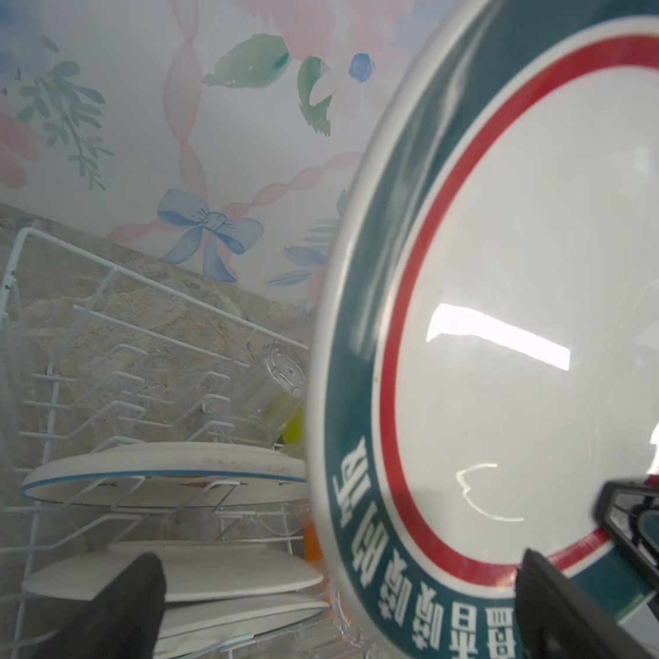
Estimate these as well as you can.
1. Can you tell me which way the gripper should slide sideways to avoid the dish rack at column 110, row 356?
right
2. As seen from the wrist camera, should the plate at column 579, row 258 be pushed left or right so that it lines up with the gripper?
left
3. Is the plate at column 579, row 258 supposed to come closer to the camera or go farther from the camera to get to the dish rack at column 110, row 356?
farther
